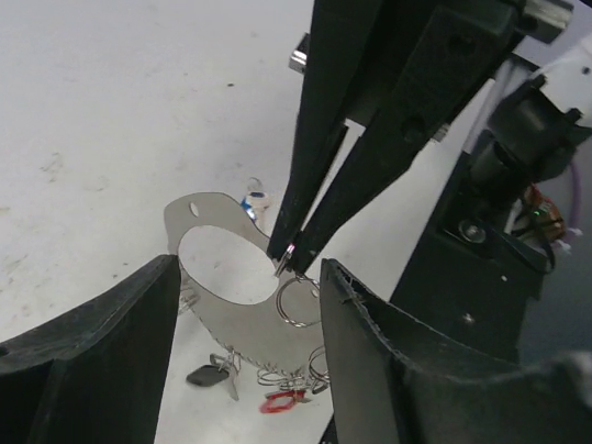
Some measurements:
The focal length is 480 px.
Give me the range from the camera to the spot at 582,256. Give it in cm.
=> The spot at 582,256 sits about 57.4 centimetres away.
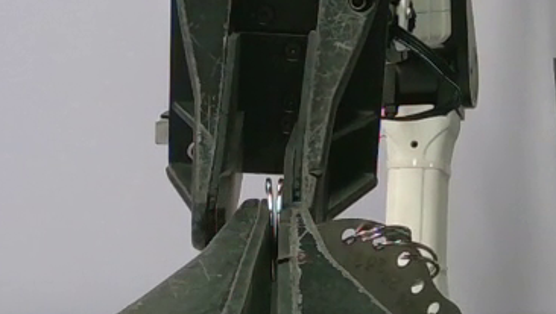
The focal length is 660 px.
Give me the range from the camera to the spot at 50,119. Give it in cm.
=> The spot at 50,119 sits about 89.9 centimetres away.
